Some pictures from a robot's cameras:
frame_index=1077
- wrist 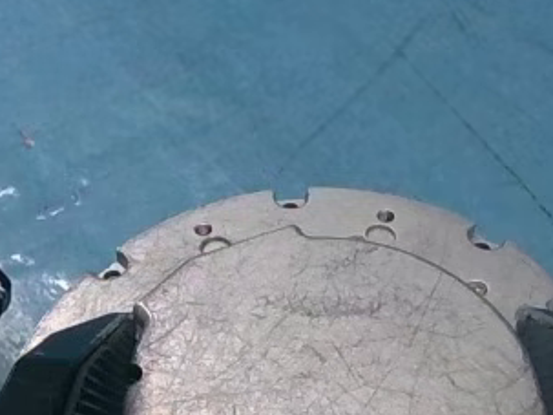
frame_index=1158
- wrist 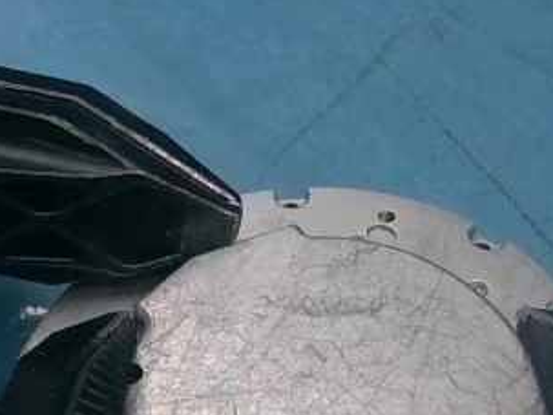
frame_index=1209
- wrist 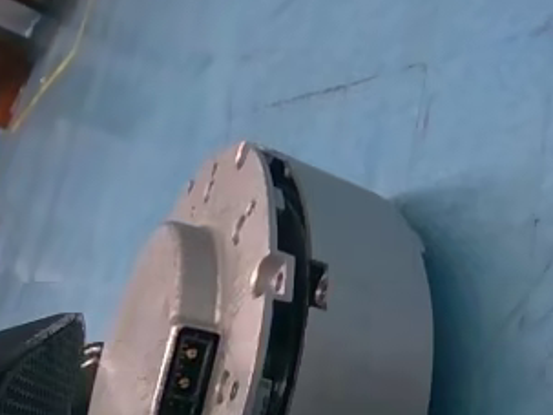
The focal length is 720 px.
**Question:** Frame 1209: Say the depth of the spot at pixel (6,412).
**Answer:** 0.072 m.

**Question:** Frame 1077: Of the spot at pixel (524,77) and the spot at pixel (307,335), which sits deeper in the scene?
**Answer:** The spot at pixel (524,77).

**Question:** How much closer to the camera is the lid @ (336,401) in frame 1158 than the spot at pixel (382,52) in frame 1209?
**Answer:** 0.104 m.

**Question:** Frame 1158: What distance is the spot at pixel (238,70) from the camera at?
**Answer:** 0.211 m.

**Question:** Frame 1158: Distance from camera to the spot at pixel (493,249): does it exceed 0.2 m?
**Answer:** No.

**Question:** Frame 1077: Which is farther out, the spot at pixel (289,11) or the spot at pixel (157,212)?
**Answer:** The spot at pixel (289,11).

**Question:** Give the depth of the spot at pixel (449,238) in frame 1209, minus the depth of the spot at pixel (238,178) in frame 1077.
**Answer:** -0.042 m.

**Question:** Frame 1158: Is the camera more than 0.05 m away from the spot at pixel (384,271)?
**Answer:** Yes.

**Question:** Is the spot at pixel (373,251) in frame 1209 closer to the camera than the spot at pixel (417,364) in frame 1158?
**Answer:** No.

